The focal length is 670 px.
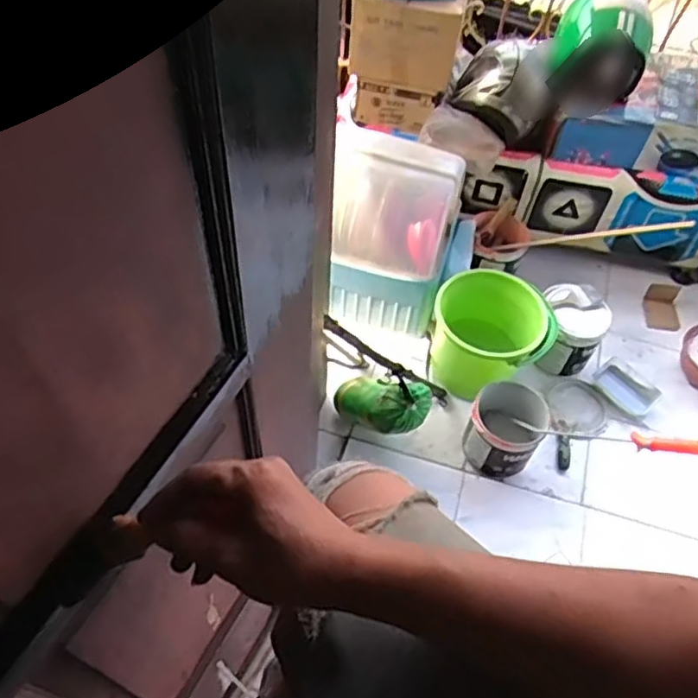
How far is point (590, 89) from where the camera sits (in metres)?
1.84

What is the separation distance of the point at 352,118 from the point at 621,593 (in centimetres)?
184.6

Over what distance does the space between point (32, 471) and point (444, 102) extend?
1730 millimetres

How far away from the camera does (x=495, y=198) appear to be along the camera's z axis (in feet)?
6.28

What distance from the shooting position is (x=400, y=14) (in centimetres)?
169.9

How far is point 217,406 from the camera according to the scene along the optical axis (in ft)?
1.78

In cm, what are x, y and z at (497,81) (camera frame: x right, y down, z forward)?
(39.3, -70.9, 174.8)

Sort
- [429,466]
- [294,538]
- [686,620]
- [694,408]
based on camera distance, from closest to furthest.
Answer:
[686,620], [294,538], [429,466], [694,408]

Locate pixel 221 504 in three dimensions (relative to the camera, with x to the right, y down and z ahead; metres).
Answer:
(-0.070, 0.086, 0.370)

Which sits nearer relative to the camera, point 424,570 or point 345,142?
point 424,570

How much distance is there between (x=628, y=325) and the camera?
1878mm

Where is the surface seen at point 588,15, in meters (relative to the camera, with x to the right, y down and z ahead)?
(0.628, -0.872, 1.719)

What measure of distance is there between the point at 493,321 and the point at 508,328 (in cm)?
4.5

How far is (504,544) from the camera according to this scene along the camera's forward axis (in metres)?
1.52

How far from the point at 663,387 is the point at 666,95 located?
0.82 meters

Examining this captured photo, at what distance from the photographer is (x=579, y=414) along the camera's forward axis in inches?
67.46

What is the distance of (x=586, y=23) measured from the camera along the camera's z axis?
1725mm

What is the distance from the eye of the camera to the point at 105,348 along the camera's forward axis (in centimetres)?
36.5

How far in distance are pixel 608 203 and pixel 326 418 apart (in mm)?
1011

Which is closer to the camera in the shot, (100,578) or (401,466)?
(100,578)

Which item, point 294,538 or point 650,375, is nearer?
point 294,538

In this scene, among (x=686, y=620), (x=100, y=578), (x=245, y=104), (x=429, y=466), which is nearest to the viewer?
(x=686, y=620)

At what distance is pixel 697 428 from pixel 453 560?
1.62m
